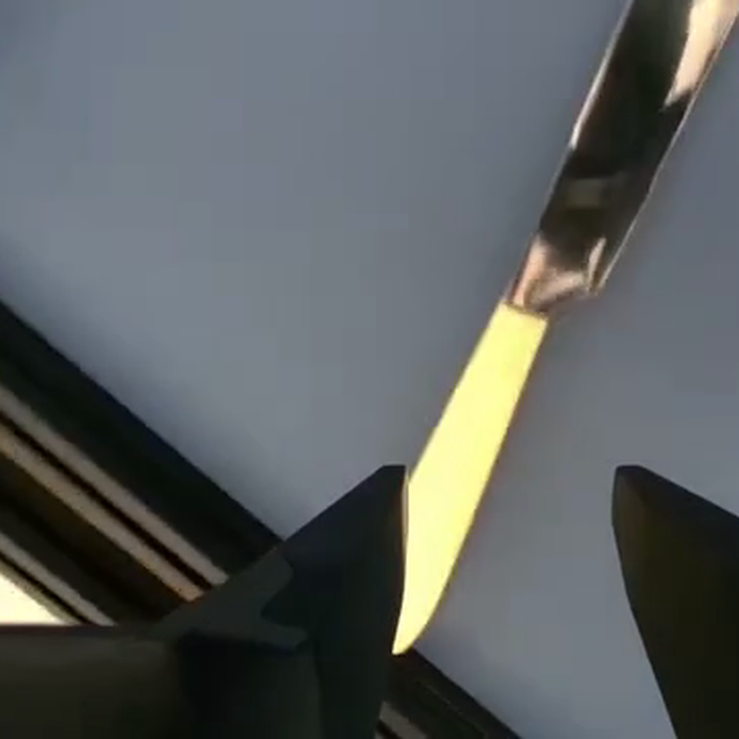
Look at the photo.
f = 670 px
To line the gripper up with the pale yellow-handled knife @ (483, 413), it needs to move 3 mm to the left.
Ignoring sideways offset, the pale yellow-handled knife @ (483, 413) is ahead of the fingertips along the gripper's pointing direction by 30 mm.
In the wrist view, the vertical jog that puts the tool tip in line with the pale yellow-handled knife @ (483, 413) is 1 mm up.
